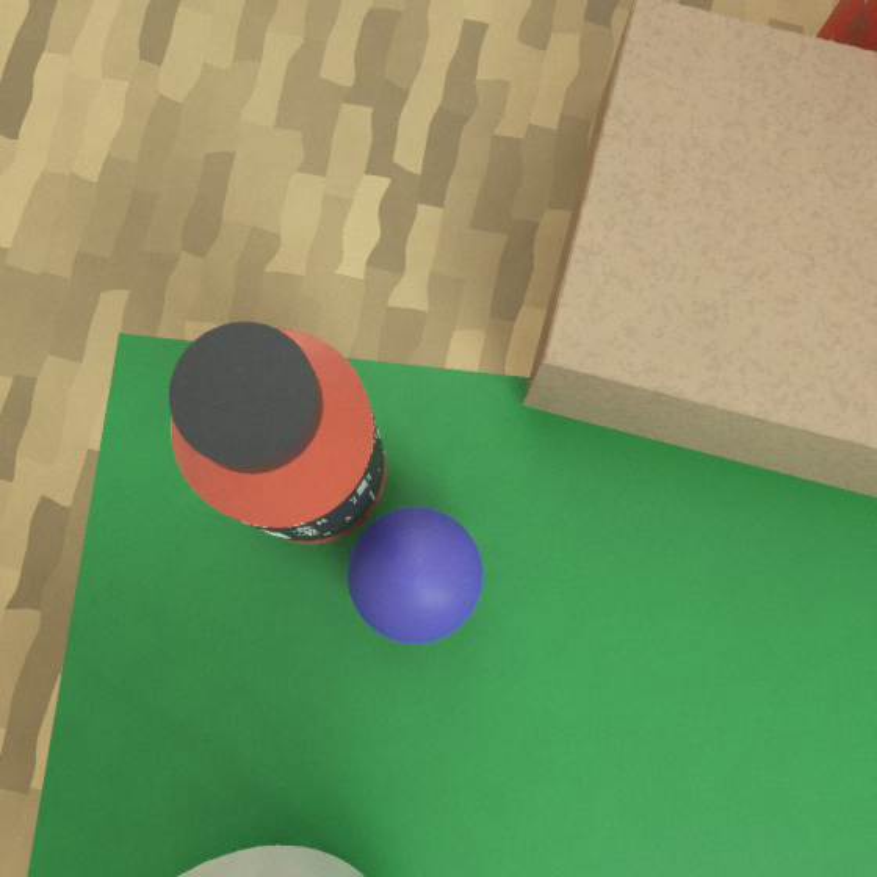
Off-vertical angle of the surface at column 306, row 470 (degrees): 25
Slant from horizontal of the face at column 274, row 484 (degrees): 65
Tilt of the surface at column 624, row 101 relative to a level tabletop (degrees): 0
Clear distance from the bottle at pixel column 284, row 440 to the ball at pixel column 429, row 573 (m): 0.004
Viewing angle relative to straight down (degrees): 9
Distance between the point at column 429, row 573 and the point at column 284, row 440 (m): 0.085
